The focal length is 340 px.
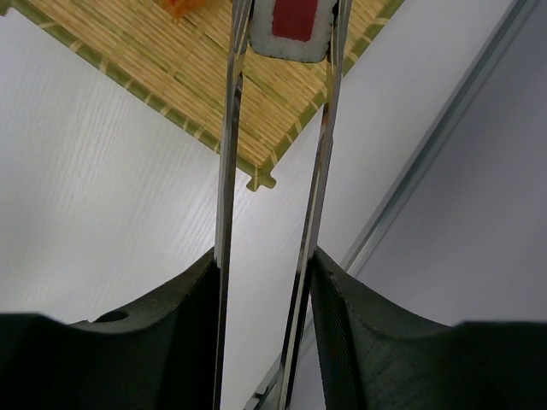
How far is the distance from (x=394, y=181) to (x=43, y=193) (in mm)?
303

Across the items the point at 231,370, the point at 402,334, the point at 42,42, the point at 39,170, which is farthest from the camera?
the point at 231,370

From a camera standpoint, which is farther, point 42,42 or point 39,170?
point 39,170

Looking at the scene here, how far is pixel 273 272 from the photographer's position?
32.7cm

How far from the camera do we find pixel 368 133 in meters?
0.290

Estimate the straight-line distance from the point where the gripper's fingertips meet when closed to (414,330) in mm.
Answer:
89

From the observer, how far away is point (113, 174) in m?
0.272

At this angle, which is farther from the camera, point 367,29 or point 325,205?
point 325,205

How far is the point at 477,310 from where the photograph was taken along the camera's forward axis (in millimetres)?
235

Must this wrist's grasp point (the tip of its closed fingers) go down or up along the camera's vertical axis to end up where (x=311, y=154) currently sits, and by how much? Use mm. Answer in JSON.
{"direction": "up", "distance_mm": 66}

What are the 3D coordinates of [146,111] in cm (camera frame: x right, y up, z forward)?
(-9.8, 7.5, 25.8)

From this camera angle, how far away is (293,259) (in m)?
0.325

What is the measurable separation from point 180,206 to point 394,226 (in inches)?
8.12

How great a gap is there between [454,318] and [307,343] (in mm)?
180

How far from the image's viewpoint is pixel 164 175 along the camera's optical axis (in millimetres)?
278

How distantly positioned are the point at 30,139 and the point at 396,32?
0.296 metres

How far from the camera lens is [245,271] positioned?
1.058 feet

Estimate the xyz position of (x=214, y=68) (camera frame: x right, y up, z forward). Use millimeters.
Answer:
(-44, 104, 250)

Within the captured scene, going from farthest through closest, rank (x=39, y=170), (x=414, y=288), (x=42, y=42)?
1. (x=414, y=288)
2. (x=39, y=170)
3. (x=42, y=42)

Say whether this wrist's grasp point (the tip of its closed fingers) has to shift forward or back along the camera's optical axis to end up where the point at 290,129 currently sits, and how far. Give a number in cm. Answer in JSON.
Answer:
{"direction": "forward", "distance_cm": 11.9}

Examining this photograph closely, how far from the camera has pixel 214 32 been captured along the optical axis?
24.2 centimetres

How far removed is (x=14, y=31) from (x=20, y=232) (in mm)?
155

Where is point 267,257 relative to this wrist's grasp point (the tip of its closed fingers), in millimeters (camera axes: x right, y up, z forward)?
(-2, -27, 171)

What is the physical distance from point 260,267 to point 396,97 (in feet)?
0.640

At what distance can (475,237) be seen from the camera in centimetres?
25.7

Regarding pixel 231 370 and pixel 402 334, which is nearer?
pixel 402 334

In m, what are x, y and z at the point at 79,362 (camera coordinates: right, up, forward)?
(-0.026, -0.021, 0.044)
